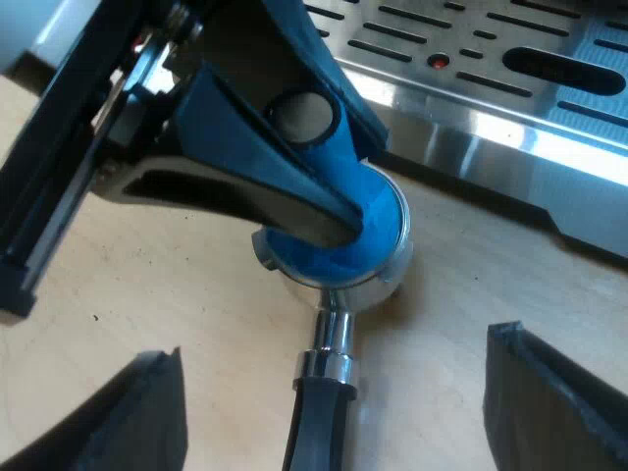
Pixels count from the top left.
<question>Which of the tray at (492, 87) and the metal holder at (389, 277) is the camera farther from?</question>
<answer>tray</answer>
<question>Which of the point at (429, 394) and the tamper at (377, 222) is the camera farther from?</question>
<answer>point at (429, 394)</answer>
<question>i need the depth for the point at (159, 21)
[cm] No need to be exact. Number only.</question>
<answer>15</answer>
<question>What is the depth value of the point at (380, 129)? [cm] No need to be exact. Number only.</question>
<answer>20</answer>
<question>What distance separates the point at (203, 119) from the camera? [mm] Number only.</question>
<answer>143</answer>
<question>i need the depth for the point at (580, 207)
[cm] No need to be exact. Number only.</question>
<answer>26</answer>
